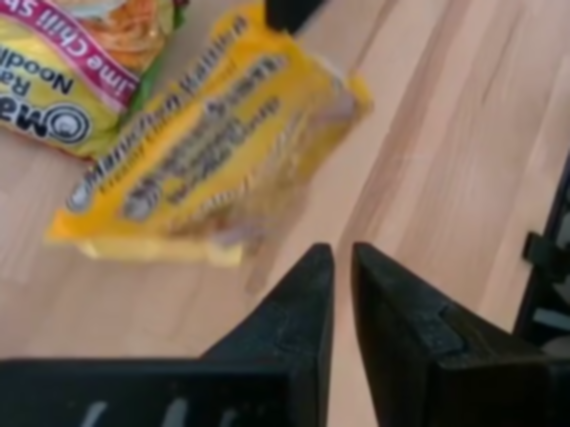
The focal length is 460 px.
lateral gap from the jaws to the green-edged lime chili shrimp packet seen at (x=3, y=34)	Left by 15.0 cm
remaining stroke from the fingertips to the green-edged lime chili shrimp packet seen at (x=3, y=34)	12.3 cm
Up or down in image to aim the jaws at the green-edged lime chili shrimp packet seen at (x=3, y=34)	Up
